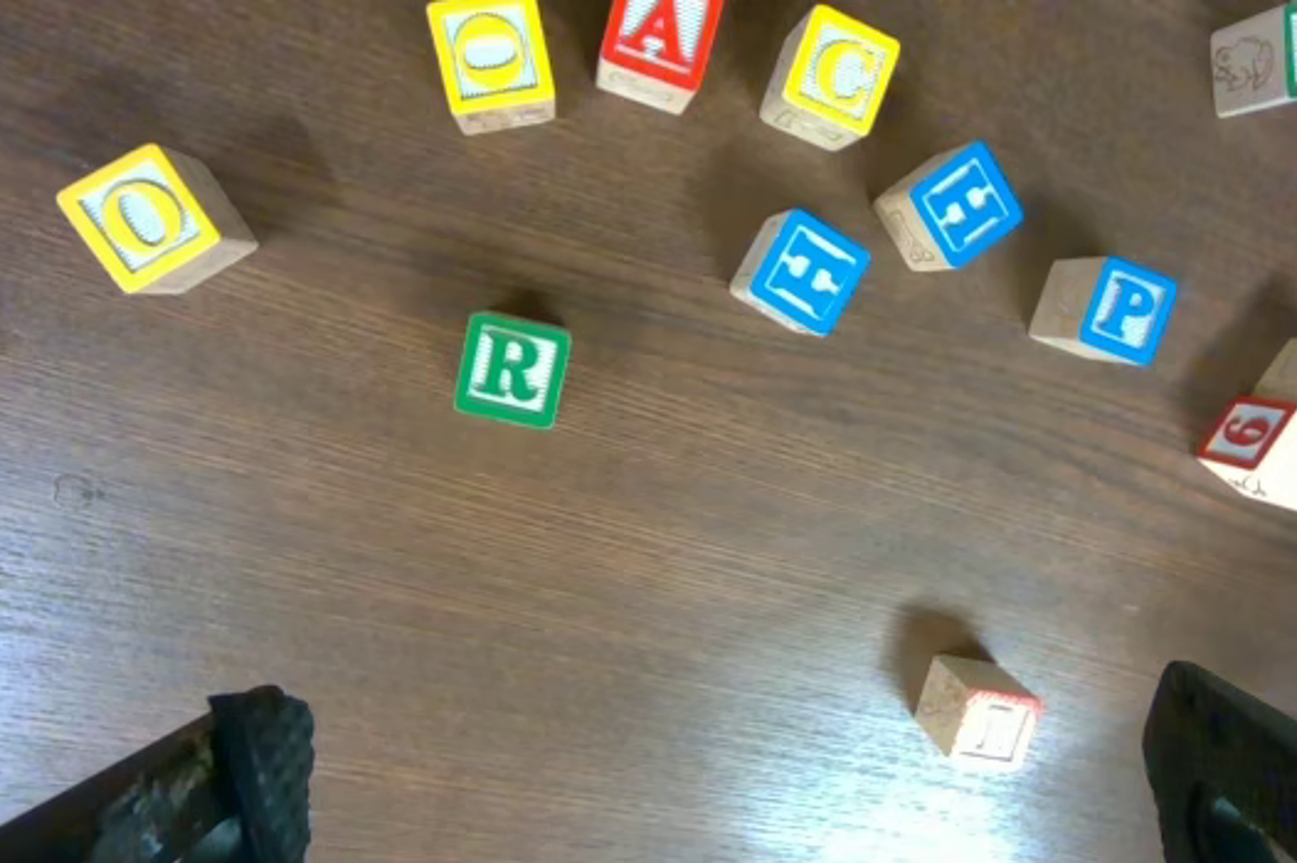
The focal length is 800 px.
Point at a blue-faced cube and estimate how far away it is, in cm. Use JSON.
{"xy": [953, 208], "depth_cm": 25.5}
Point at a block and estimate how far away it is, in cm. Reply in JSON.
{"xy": [837, 57], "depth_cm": 24.0}
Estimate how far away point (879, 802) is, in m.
0.326
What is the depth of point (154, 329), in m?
0.249
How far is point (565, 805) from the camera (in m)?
0.302
